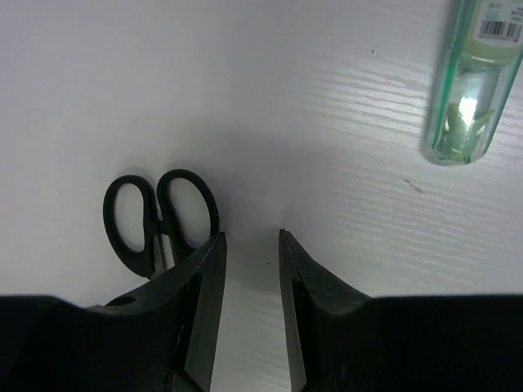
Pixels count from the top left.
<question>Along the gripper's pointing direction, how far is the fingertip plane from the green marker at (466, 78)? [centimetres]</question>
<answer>Approximately 3.1 cm.</answer>
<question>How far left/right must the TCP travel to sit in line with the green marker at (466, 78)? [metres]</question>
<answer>Approximately 0.082 m to the right.</answer>
